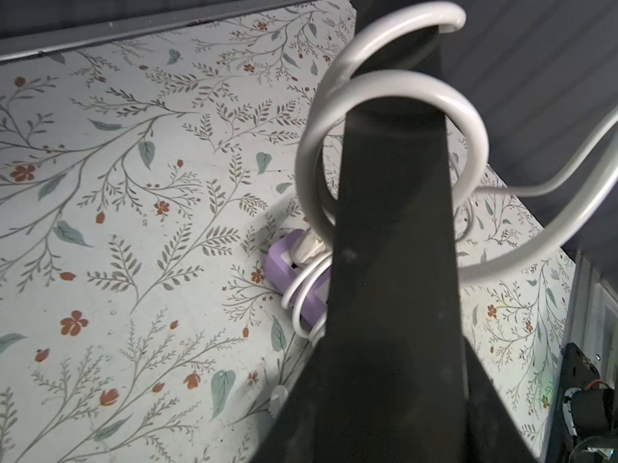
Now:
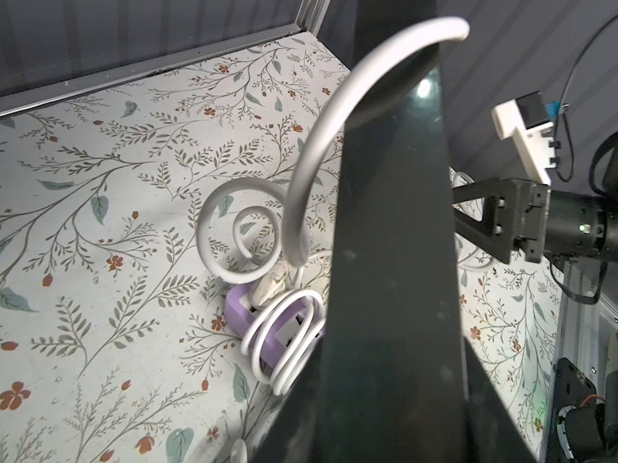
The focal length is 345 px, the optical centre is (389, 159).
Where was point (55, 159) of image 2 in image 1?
[104, 100]
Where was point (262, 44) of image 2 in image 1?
[299, 5]
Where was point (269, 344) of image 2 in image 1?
[310, 300]
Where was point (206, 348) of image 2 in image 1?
[246, 298]
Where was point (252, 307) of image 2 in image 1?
[294, 264]
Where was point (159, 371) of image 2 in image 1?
[204, 315]
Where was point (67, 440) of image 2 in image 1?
[123, 369]
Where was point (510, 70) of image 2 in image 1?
[549, 56]
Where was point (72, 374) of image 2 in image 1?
[125, 309]
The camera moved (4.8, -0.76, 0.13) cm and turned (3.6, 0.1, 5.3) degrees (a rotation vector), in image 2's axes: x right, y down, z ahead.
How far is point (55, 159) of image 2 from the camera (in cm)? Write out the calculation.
In image 1: (104, 100)
Lens distortion: small
Without the rotation = (104, 100) rotated by (-3.6, -0.1, -5.3) degrees = (102, 148)
Disparity in x = 102 - 55 = 47 px
Pixels from centre = 102 - 389 = -287 px
Depth = (focal length * move right - pixels from centre * move ahead) / disparity = (345 * 4.8 - (-287) * 0.13) / 47 = (1656 - (-37.31)) / 47 = 1693.31 / 47 = 36.0 cm
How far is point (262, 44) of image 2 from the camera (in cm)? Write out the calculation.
In image 1: (299, 5)
Lens distortion: small, but non-square pixels can throw off triangulation
Depth by eye ~ 62.9 cm
